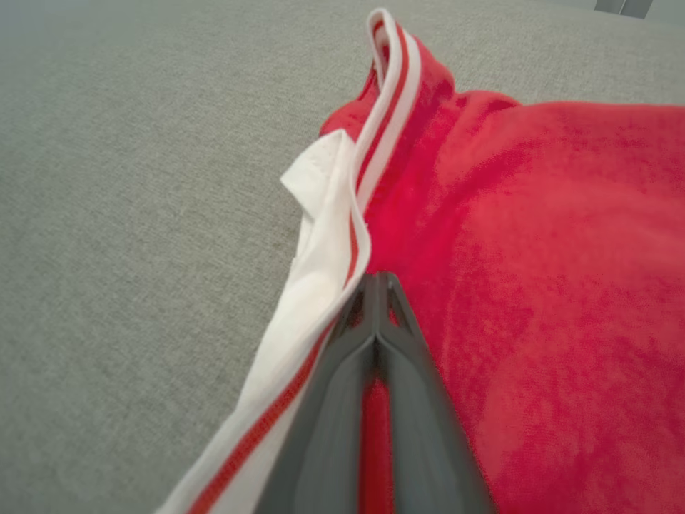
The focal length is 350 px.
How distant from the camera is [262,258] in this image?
0.140 m

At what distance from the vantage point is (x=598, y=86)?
16.6cm

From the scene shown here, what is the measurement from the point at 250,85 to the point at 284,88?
0.021 m

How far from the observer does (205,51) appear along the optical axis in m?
0.224

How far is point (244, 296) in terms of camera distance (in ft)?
0.440

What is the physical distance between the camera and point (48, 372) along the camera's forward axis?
133 mm

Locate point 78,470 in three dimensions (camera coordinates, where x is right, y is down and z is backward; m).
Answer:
(-0.086, 0.070, -0.114)

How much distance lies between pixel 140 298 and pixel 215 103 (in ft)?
0.382

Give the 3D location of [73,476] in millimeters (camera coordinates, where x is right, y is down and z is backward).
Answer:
(-87, 71, -114)

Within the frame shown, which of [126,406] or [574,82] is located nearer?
[126,406]

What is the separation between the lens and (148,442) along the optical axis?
0.112 m

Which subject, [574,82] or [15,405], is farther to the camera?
[574,82]

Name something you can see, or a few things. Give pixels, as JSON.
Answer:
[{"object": "garment", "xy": [585, 250]}]

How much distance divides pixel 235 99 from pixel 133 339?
0.134m

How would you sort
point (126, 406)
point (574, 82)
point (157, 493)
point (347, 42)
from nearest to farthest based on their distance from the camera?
point (157, 493)
point (126, 406)
point (574, 82)
point (347, 42)

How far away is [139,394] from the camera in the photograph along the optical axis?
12.3 centimetres

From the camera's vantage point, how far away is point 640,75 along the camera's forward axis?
0.545 feet

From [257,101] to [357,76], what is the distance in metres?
0.056
